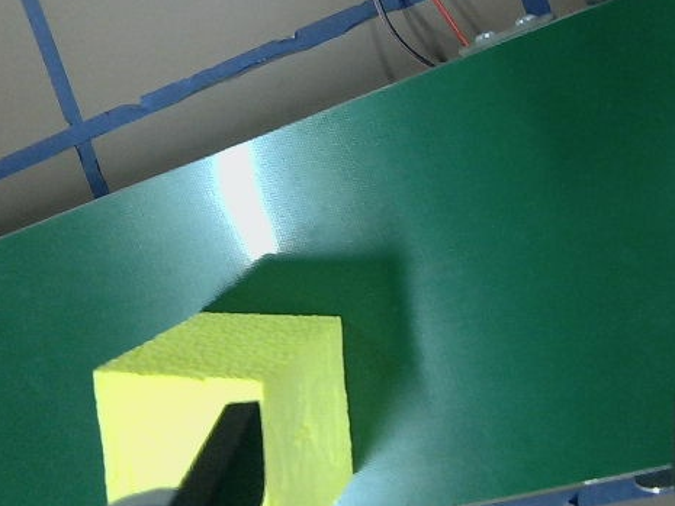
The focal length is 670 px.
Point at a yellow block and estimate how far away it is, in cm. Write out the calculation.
Location: (164, 393)
Edges: (99, 415), (346, 415)
Size in pixels = 346 - 99 = 247 px
True size ~ 8.0 cm
Distance from the camera = focal length * true size / size in pixels = 670 * 8.0 / 247 = 21.7 cm
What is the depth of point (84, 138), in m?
0.343
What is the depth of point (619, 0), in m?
0.205
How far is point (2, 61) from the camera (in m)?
0.349
